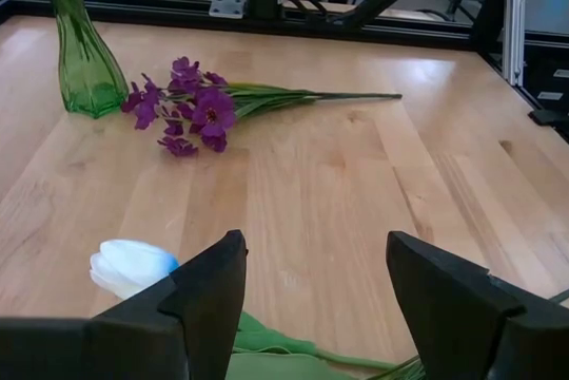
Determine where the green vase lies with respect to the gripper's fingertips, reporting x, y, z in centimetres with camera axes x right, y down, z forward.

[-19.9, -12.1, 22.5]

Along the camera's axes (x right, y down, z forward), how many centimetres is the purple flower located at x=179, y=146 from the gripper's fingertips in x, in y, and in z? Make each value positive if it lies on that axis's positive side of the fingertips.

[-11.0, -6.3, 21.0]

